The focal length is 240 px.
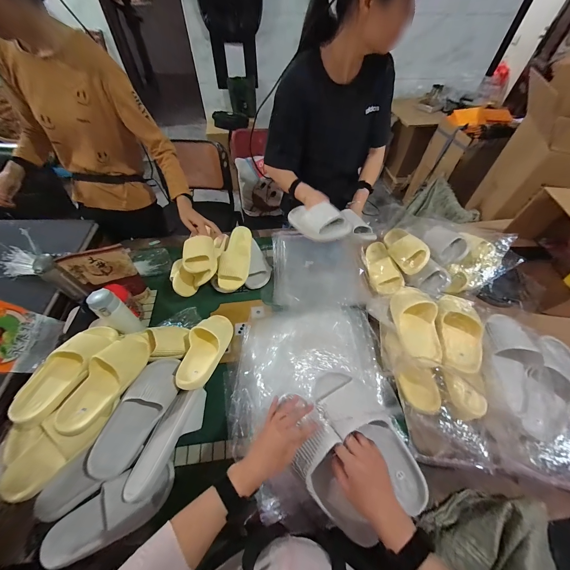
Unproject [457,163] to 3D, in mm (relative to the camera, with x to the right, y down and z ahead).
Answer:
(1088, -762, 1531)

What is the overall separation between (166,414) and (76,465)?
194 millimetres

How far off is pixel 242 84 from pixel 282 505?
242.0 centimetres

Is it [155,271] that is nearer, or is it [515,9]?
[155,271]

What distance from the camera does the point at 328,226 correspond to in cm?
69.8

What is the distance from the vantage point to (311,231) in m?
0.706

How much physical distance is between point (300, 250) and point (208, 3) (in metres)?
1.750

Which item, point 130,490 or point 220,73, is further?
point 220,73

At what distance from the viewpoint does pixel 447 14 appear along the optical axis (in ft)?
5.180

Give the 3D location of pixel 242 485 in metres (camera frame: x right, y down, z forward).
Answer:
(-0.064, 0.305, 0.371)

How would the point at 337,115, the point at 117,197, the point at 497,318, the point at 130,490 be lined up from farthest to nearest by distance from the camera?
the point at 117,197 → the point at 337,115 → the point at 497,318 → the point at 130,490

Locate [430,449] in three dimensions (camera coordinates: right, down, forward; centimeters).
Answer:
(33.9, 38.2, 56.7)

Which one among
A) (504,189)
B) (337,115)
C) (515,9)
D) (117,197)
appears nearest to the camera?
(337,115)

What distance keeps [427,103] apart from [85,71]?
2028mm

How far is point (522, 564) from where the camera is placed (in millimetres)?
437

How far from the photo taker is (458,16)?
5.194 ft

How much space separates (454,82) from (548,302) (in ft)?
6.315

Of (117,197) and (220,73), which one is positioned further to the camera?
(220,73)

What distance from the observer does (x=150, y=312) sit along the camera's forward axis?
0.838 m

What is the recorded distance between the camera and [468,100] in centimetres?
164.2

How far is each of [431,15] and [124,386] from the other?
2.608 meters

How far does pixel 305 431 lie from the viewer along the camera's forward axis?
0.427 metres

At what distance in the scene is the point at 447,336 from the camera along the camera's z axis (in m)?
0.599
